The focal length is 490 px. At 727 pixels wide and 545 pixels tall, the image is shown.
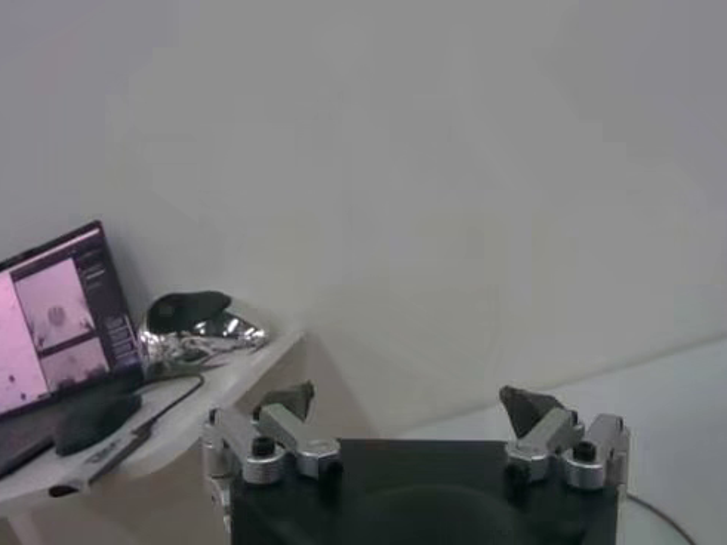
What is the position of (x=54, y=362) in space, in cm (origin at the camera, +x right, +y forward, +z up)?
(-50.5, 82.0, -14.6)

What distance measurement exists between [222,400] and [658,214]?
56.6cm

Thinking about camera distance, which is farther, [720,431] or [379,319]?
[379,319]

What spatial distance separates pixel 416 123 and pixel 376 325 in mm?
288

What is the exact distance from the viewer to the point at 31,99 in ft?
2.557

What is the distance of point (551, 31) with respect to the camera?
0.586 m

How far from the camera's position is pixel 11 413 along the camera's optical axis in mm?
855

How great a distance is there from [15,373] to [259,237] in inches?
19.63

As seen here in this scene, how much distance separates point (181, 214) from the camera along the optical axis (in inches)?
29.76

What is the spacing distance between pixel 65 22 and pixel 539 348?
835 millimetres

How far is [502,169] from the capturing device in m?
0.631

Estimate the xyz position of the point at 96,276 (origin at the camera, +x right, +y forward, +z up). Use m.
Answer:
(-0.414, 0.780, -0.006)

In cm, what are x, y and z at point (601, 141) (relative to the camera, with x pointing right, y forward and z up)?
(30.1, 59.5, 16.5)

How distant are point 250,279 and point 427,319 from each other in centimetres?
27.3

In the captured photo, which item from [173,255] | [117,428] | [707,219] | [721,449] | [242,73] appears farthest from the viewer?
[173,255]

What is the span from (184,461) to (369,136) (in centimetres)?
61.6

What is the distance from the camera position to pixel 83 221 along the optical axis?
80.0cm

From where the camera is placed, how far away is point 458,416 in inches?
27.69

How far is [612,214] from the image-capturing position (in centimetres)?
60.8

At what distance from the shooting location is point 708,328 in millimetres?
602

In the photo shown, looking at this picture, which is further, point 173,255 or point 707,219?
point 173,255

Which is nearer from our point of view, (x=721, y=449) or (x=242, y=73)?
(x=721, y=449)

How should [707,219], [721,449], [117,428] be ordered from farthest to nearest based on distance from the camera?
[707,219] → [117,428] → [721,449]
